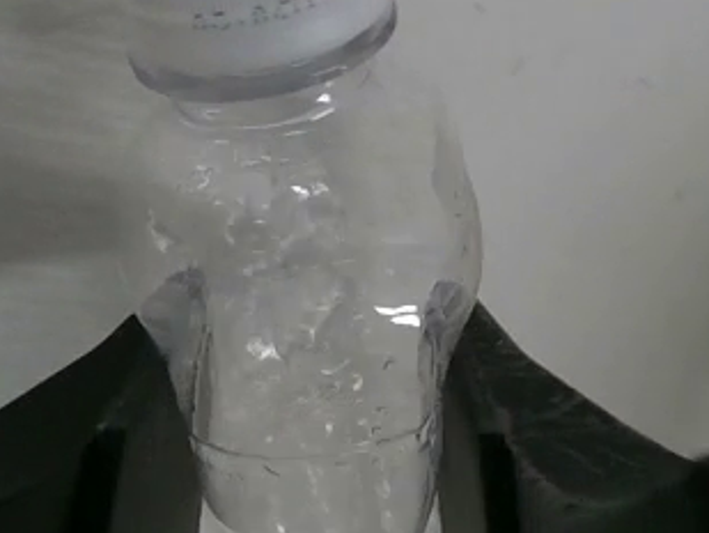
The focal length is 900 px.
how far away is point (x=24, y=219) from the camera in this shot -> 14.0 centimeters from the camera.
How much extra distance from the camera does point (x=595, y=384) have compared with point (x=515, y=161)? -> Point (x=595, y=384) is farther by 7.7 centimeters.
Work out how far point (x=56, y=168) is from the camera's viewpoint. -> Maybe 13.8 centimeters.
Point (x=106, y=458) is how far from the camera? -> It's roughly 8.0 centimeters from the lens.
